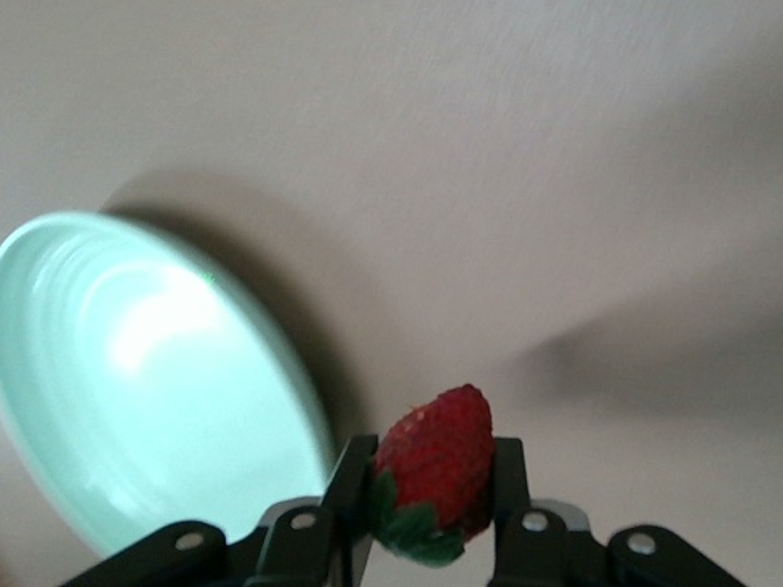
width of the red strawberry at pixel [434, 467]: 2.6 centimetres
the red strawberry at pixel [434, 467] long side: 3.6 centimetres
